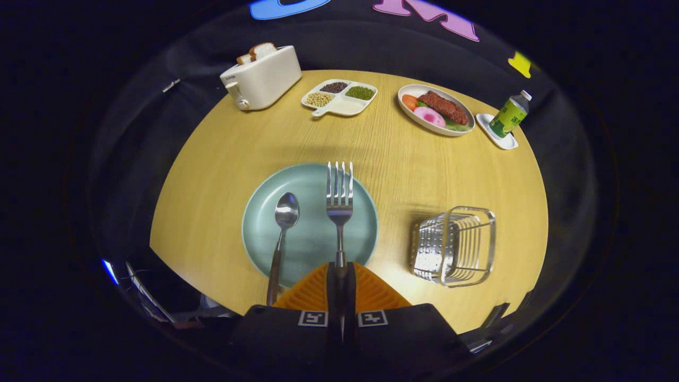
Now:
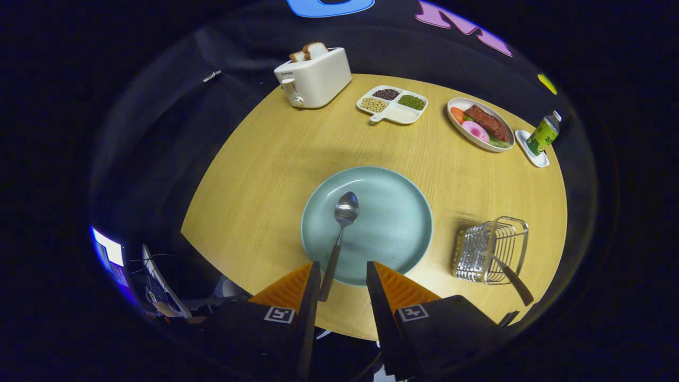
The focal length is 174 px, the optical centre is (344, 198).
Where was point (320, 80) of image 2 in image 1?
[263, 81]
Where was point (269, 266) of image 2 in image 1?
[225, 274]
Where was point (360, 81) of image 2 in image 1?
[310, 78]
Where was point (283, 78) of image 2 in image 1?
[227, 83]
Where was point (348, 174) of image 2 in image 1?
[286, 174]
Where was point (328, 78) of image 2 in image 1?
[272, 77]
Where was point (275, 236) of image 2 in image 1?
[224, 244]
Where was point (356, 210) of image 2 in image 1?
[296, 211]
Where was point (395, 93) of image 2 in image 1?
[344, 86]
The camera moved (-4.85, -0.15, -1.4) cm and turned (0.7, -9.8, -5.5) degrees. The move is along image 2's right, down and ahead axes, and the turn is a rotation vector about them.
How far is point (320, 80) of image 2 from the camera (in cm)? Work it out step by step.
Same point in image 1: (263, 81)
Lens distortion: too large to triangulate
Depth by eye ≈ 32.5 cm
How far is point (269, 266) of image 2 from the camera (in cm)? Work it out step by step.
Same point in image 1: (225, 274)
Lens distortion: too large to triangulate
Depth by eye ≈ 26.6 cm
